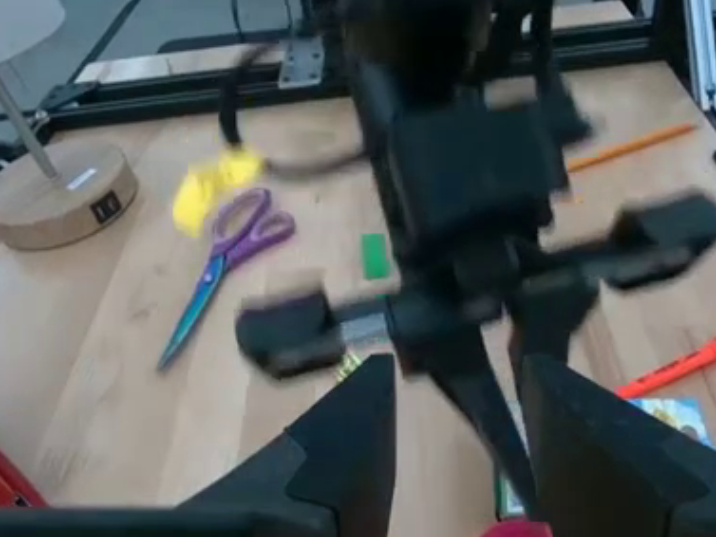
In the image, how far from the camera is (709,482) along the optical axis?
59 mm

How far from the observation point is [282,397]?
1.399 ft

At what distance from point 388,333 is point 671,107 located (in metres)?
0.526

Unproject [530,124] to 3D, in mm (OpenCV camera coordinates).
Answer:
(52, -43, 182)

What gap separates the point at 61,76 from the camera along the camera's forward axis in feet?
9.795

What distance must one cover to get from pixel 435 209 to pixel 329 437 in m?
0.123

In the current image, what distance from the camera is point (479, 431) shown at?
21.5 cm

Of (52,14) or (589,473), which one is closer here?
(589,473)

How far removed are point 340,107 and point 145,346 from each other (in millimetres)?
357

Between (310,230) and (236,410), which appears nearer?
(236,410)

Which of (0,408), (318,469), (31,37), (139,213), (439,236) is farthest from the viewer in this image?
(139,213)

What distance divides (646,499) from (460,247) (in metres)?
0.152

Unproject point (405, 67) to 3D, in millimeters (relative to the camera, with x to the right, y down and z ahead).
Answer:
(17, -70, 215)

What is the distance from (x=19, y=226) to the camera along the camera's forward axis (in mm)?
577

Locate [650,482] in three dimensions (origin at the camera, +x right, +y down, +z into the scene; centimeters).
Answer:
(3.0, 2.2, 6.0)

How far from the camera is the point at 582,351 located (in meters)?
0.410

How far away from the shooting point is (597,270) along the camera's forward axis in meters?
0.226

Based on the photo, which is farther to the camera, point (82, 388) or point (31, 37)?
point (31, 37)

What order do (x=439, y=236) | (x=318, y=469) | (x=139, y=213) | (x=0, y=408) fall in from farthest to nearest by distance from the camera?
(x=139, y=213)
(x=0, y=408)
(x=439, y=236)
(x=318, y=469)

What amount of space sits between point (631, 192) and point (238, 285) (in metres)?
0.345

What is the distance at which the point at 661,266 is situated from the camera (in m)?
0.230

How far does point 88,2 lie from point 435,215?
4.103m

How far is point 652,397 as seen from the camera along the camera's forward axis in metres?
0.375
